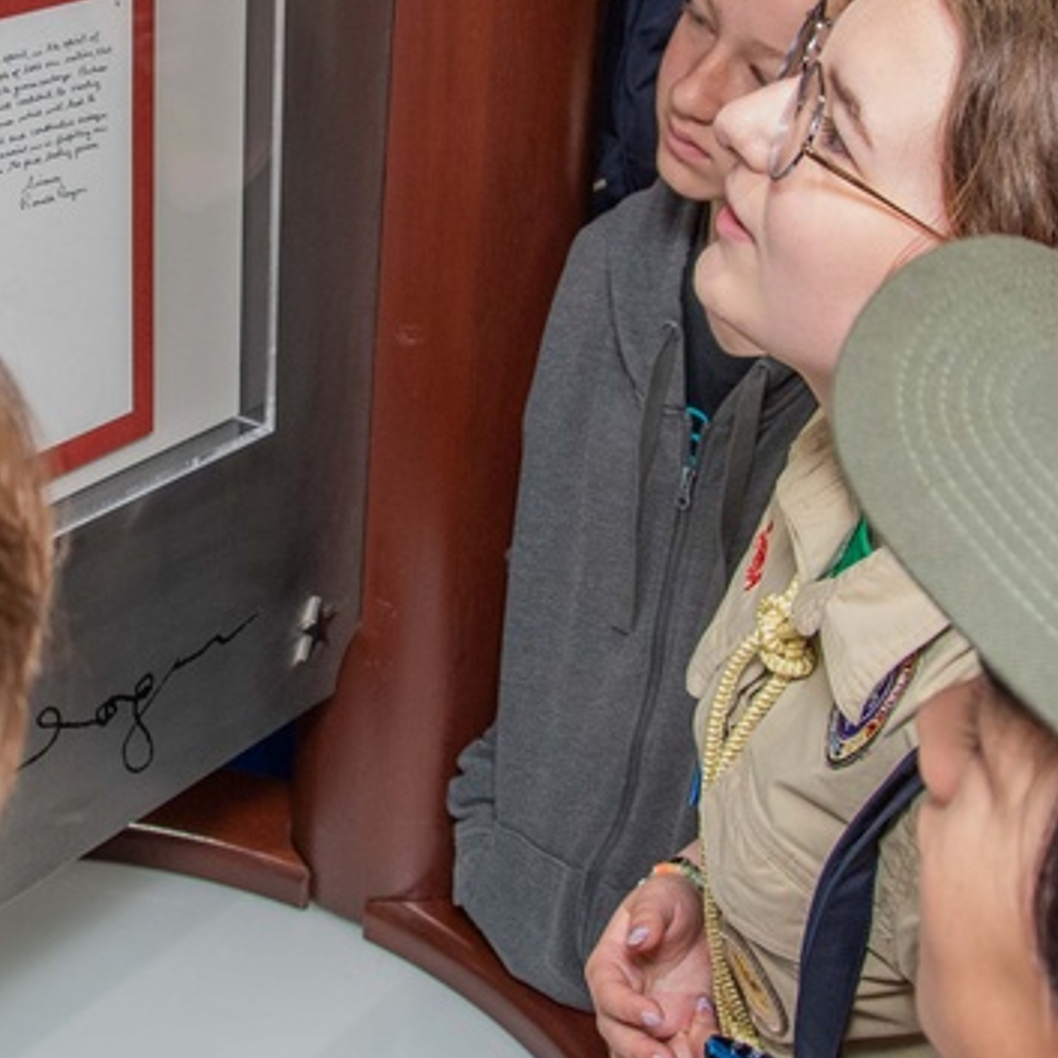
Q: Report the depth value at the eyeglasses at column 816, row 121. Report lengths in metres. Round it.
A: 1.70 metres
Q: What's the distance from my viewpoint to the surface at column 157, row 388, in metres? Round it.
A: 1.87 metres
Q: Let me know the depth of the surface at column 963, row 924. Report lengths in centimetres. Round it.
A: 123 centimetres
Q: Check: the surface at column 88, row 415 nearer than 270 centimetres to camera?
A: yes
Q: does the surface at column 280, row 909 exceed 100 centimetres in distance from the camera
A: yes
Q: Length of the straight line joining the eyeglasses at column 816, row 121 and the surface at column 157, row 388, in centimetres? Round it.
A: 41 centimetres
